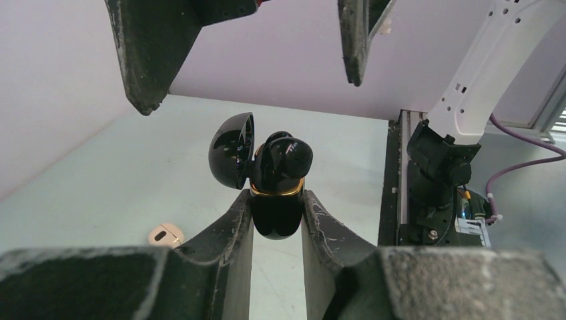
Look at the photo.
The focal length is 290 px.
1. Give me the range from the camera to the spot at column 85, row 106. In cm, please.
69.3 cm
2. Out of the spot at column 97, row 169 and the spot at column 139, row 239, which one is the farther away?
the spot at column 97, row 169
3. Depth check: which is nearer the camera, the spot at column 230, row 170 or the spot at column 401, row 56?
the spot at column 230, row 170
4. Where along the depth axis is the spot at column 253, row 209, counting from the camera? In cm, please.
12.1 cm
5. How far off is the spot at column 203, row 106 from whoever took this picture? In cm, please.
81.5 cm
6. How far apart are the spot at column 139, row 239 and the spot at column 230, row 170 in real space, point to point? In cm, please.
44.5 cm
